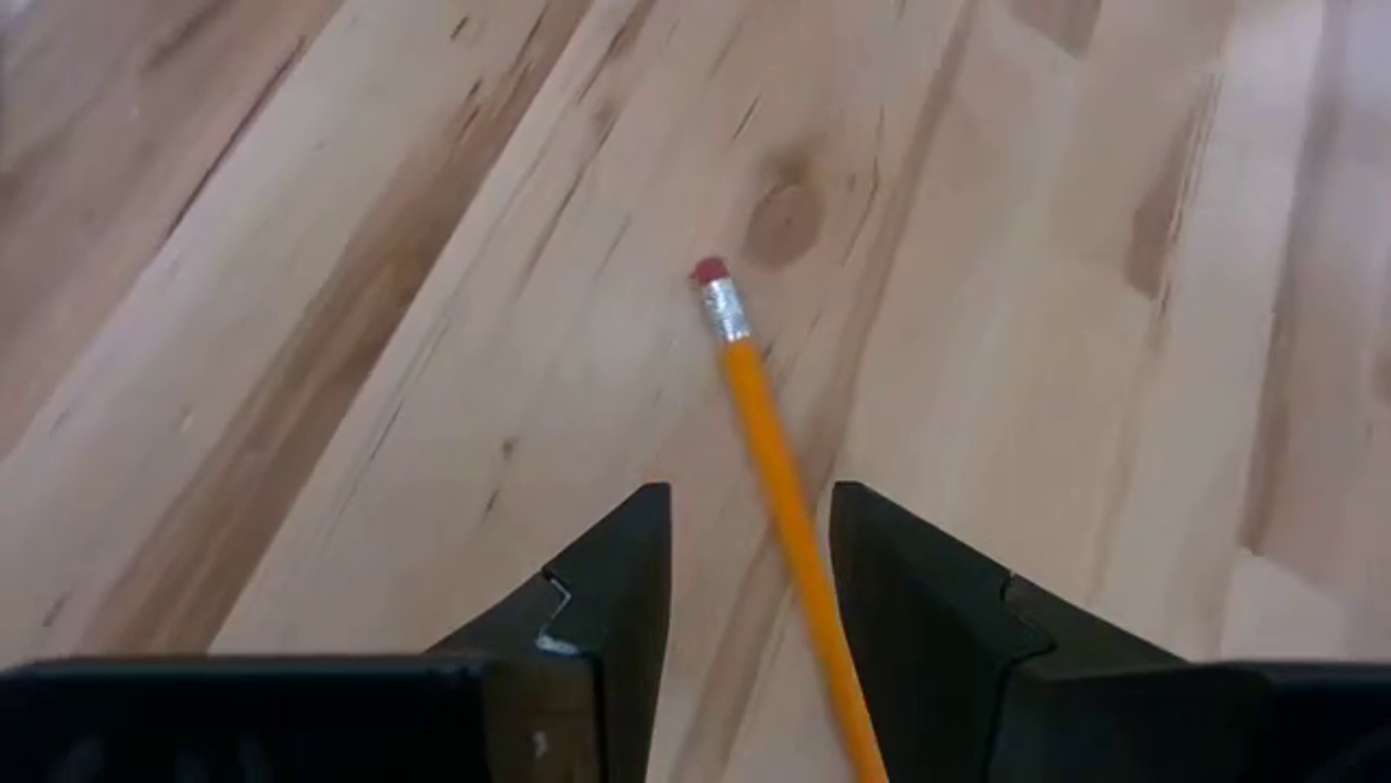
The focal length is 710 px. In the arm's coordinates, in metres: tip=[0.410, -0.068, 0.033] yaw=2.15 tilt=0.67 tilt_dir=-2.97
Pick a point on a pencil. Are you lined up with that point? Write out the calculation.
Pencil: pixel (746, 377)
Spot straight below the gripper: (683, 538)
Gap right in the image ≈ 0.012 m
Gap up in the image ≈ 0.035 m
Image right, in the arm's axes = (cos(yaw), sin(yaw)) = (cos(2.15), sin(2.15)) = (-0.547, 0.837)
Image up, in the arm's axes = (-sin(yaw), cos(yaw)) = (-0.837, -0.547)
Move = gap right * image right + gap up * image up = 0.012 * (-0.547, 0.837) + 0.035 * (-0.837, -0.547) = (-0.036, -0.009) m
Target = tip + move = (0.410, -0.068) + (-0.036, -0.009) = (0.374, -0.077) m
Length of the move = sqrt((-0.036)^2 + (-0.009)^2) = 0.037 m
Lined up (within 0.02 m)? 0.037 >= 0.02, so no
